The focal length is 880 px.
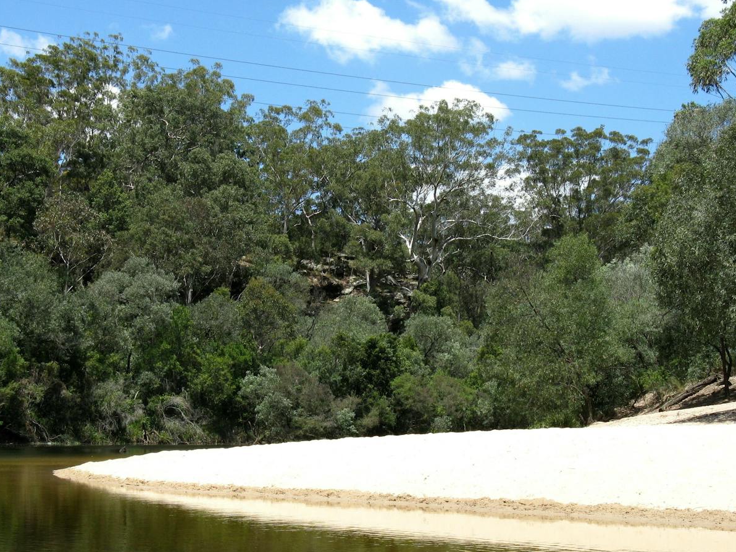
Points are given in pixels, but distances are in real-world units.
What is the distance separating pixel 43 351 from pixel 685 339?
34.9 m

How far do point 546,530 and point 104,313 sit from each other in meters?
38.3

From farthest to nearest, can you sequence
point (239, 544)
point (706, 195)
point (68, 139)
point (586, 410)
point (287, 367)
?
1. point (68, 139)
2. point (287, 367)
3. point (586, 410)
4. point (706, 195)
5. point (239, 544)

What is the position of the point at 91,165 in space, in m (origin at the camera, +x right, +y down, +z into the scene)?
(-21.06, -8.41, 66.27)

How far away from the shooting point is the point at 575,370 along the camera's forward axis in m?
38.4

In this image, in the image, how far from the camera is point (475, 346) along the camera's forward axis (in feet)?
178

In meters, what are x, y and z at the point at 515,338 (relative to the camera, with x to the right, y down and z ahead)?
(6.51, 2.77, 39.32)

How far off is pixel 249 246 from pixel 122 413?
642 inches

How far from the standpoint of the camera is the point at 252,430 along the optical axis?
167 ft

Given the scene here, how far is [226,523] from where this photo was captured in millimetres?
19725

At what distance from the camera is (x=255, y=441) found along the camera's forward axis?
4914 centimetres

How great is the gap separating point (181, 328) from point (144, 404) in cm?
507

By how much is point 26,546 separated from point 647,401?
1288 inches

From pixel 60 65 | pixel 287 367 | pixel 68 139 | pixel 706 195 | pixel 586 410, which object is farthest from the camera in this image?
pixel 60 65

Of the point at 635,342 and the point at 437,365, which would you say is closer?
the point at 635,342

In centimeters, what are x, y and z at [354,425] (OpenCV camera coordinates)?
(-69, 768, 4521)

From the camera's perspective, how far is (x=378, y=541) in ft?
57.1

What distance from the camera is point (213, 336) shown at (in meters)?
55.1

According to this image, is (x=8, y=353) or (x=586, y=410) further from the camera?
(x=8, y=353)

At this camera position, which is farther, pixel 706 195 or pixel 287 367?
pixel 287 367

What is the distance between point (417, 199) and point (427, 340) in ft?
74.9

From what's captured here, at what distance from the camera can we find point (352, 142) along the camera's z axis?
78.5 m

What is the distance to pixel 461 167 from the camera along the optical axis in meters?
72.1
